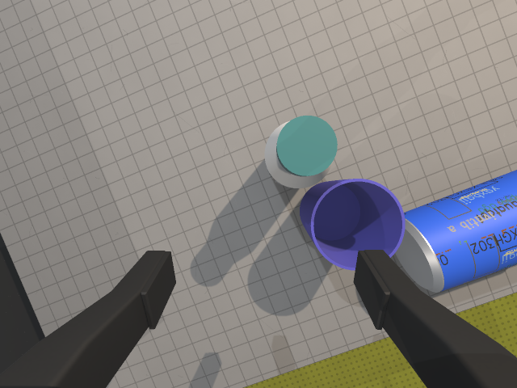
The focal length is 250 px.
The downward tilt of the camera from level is 86°.
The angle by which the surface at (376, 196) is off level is 89°.
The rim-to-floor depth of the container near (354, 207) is 7 cm.
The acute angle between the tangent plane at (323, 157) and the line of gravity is 90°.
